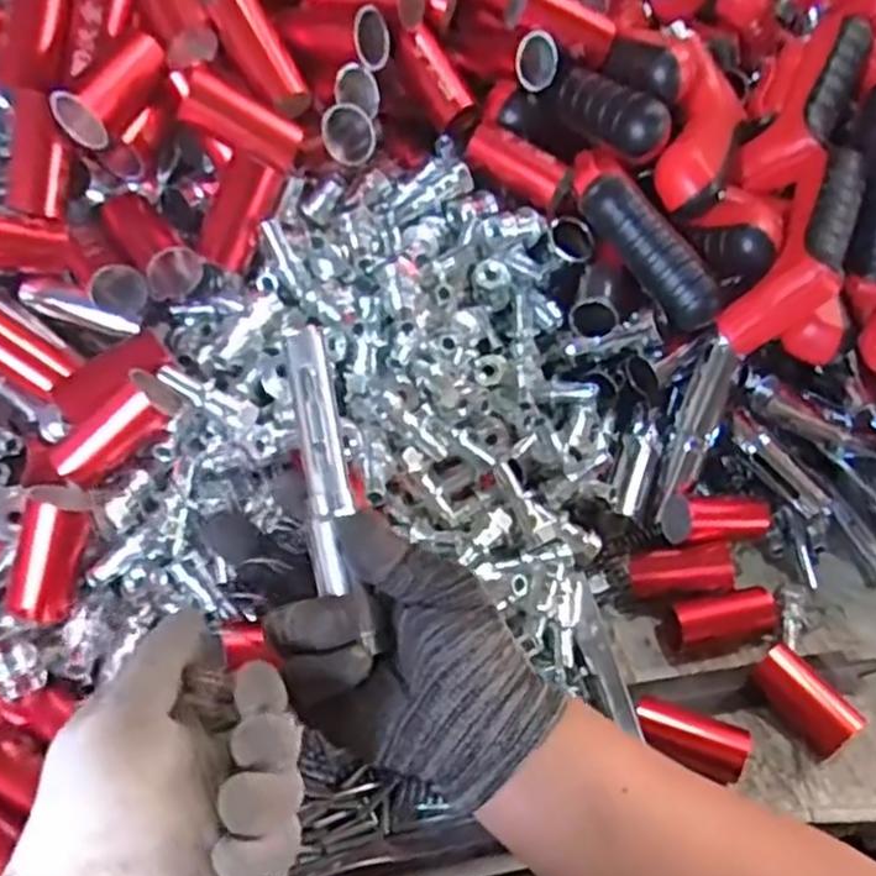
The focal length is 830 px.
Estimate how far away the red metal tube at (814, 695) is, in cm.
46.4
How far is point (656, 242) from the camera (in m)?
0.486
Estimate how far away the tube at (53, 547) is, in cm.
40.4
